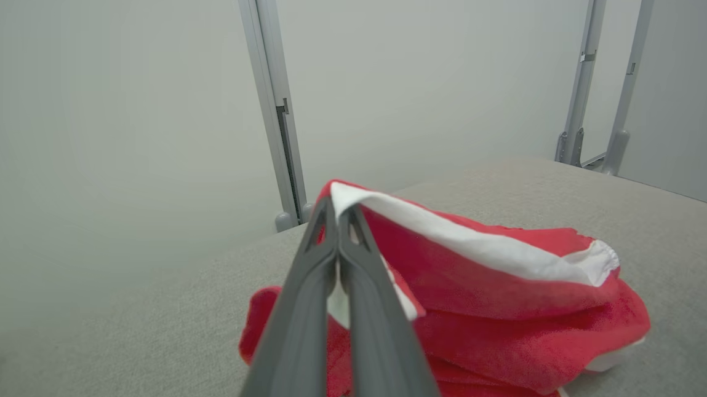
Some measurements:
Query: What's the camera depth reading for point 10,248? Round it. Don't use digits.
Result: Forty-nine centimetres.
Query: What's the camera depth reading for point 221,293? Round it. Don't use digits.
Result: Thirty-three centimetres.
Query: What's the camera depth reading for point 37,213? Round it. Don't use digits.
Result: Forty-nine centimetres.
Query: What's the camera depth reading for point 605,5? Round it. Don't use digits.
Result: Eighty-eight centimetres.
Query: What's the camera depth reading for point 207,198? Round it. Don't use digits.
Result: Sixty-two centimetres.
